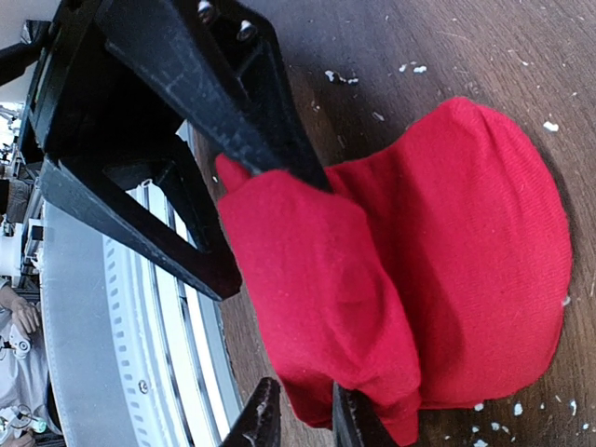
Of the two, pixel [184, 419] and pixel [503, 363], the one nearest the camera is pixel [503, 363].
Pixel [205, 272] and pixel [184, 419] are 12.4 cm apart.
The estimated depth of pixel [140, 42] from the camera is 5.8 cm.
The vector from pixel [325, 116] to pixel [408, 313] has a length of 8.1 cm.
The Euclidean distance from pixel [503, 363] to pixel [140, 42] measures 12.3 cm.
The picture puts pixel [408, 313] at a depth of 8.3 cm.
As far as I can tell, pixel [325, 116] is 12.2 cm from the camera.
